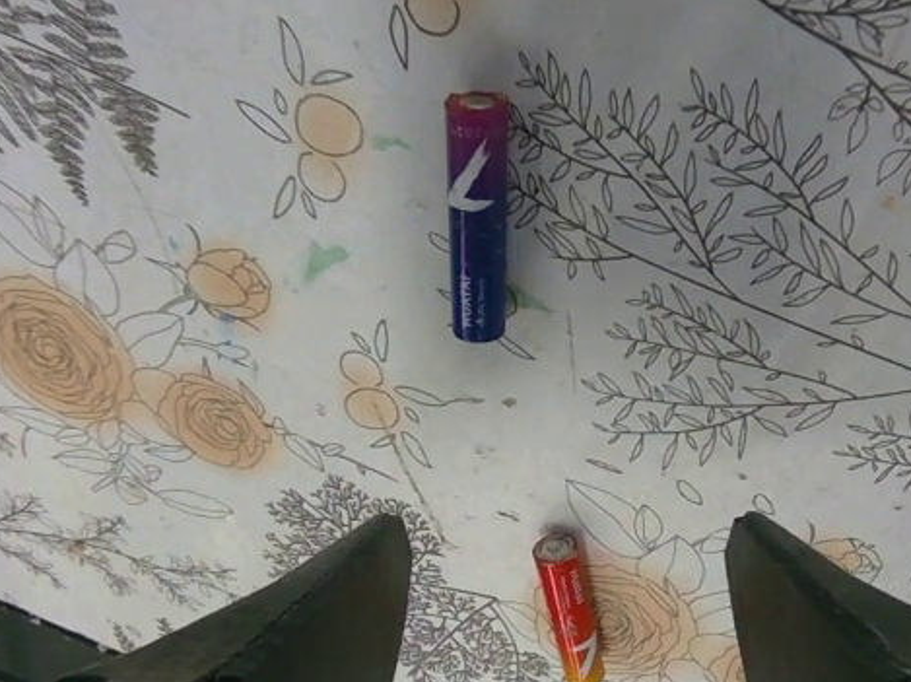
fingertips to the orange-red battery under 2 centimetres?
No

